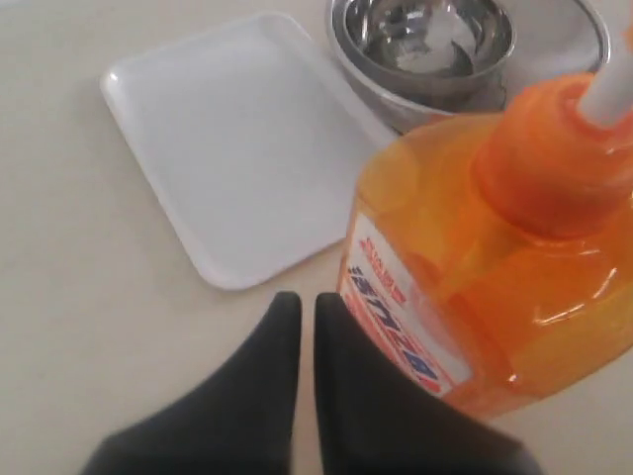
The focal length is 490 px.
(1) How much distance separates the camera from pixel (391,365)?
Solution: Around 0.079 meters
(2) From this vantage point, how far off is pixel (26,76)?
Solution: Around 0.466 meters
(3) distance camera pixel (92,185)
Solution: Around 0.396 meters
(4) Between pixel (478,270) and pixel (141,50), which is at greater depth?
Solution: Pixel (141,50)
